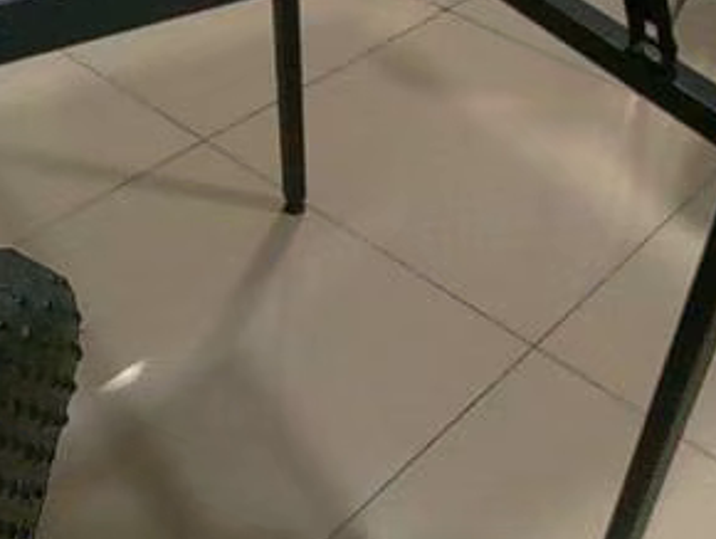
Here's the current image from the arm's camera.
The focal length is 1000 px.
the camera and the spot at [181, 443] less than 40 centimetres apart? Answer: no
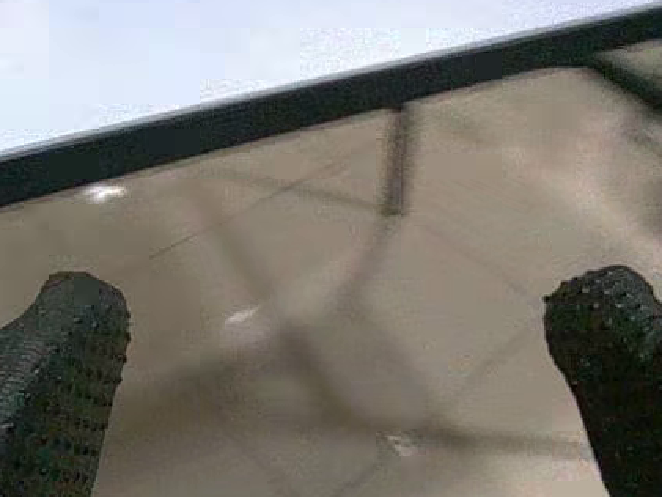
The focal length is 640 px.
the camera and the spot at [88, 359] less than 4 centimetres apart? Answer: no
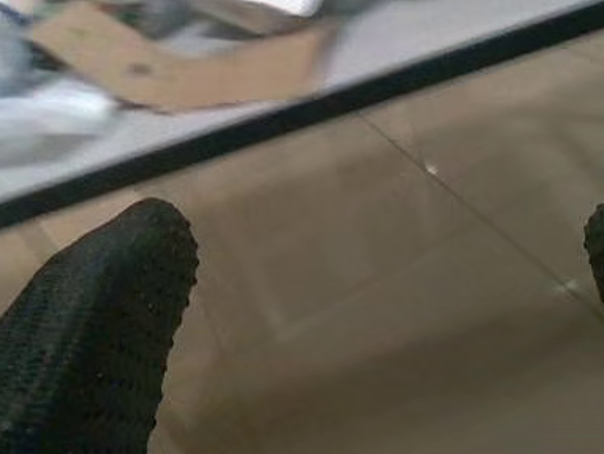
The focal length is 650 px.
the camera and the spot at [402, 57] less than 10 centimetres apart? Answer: no
